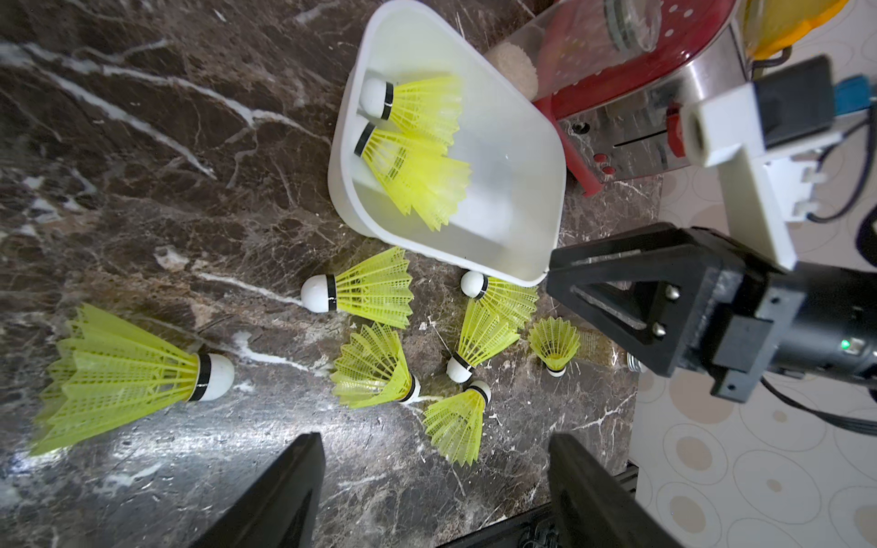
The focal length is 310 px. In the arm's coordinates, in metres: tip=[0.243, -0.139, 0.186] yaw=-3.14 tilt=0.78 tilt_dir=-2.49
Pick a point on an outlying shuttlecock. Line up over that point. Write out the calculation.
Outlying shuttlecock: at (455, 415)
Going straight down, the gripper lands at: (291, 338)
Gap right in the image ≈ 0.147 m
Gap up in the image ≈ -0.090 m
Image right, in the arm's axes = (cos(yaw), sin(yaw)) = (cos(-3.14), sin(-3.14)) = (-1.000, -0.002)
Image up, in the arm's axes = (-sin(yaw), cos(yaw)) = (0.002, -1.000)
Move = gap right × image right + gap up × image up = 0.147 × (-1.000, -0.002) + (-0.090) × (0.002, -1.000) = (-0.147, 0.090) m
Target = tip + move = (0.243, -0.139) + (-0.147, 0.090) = (0.096, -0.049) m
Length of the move = √((-0.147)² + 0.090²) = 0.172 m
Lined up before moving (within 0.02 m)? 0.172 ≥ 0.02, so no
